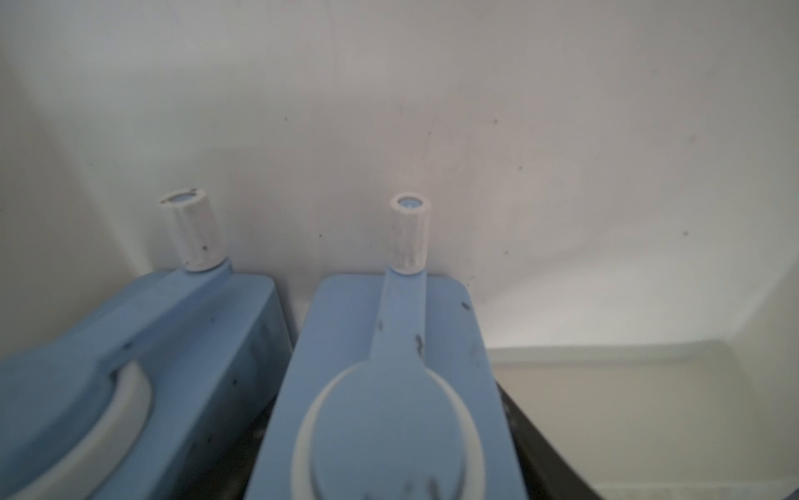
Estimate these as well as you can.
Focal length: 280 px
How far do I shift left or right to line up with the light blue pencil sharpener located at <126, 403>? The off-center distance of the light blue pencil sharpener located at <126, 403> from the gripper centerline is 0.052m to the left.
